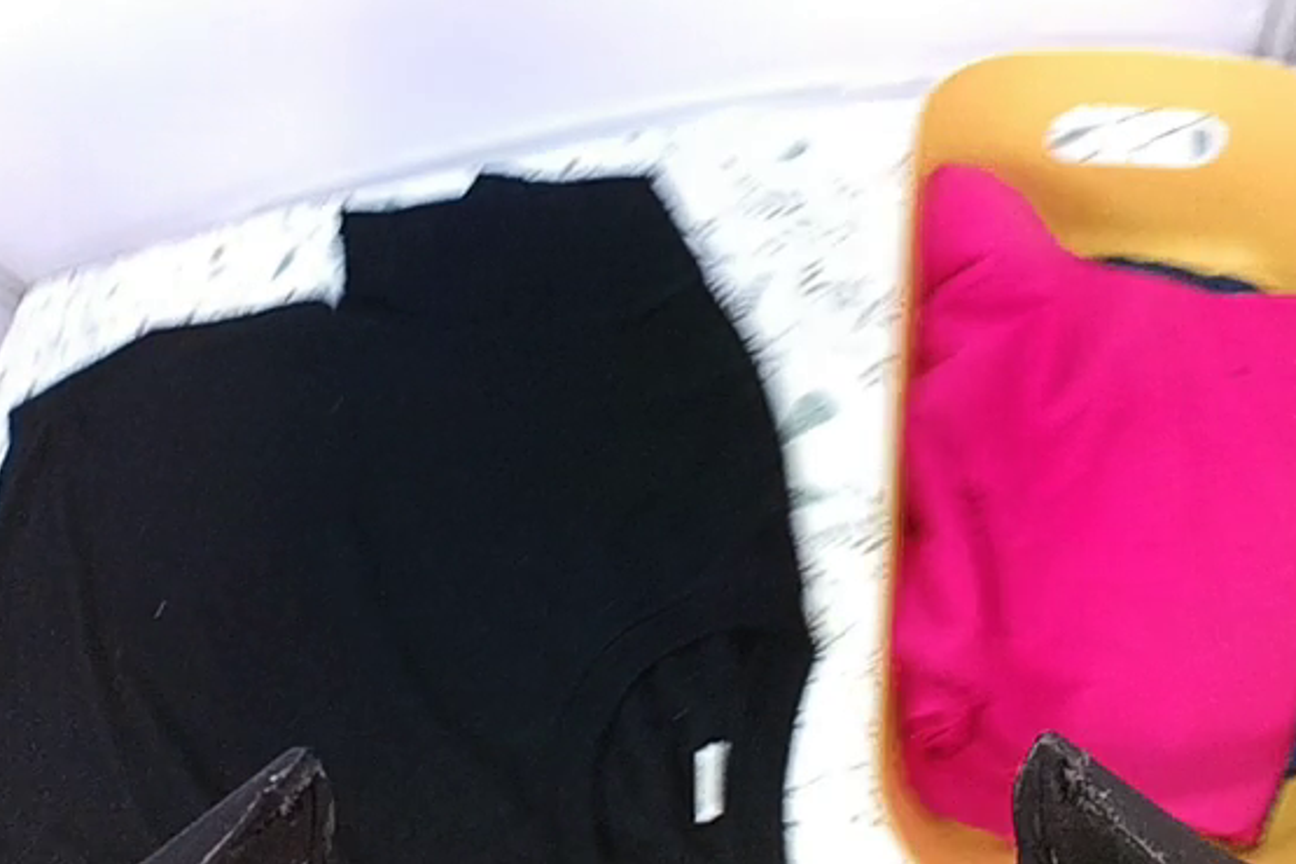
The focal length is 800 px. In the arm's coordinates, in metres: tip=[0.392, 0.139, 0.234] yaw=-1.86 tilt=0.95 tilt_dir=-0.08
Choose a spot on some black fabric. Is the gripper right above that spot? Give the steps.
Black fabric: pixel (442, 533)
Where the gripper would land: (832, 769)
Offset right in the picture ≈ -0.182 m
Offset up in the picture ≈ 0.116 m
Picture right, in the arm's axes = (cos(yaw), sin(yaw)) = (cos(-1.86), sin(-1.86)) = (-0.285, -0.958)
Picture up, in the arm's axes = (-sin(yaw), cos(yaw)) = (0.958, -0.285)
Move = offset right × picture right + offset up × picture up = -0.182 × (-0.285, -0.958) + 0.116 × (0.958, -0.285) = (0.163, 0.141) m
New position = tip + move = (0.392, 0.139) + (0.163, 0.141) = (0.555, 0.280) m
Distance to move = √(0.163² + 0.141²) = 0.216 m
Lined up (within 0.02 m)? 0.216 ≥ 0.02, so no
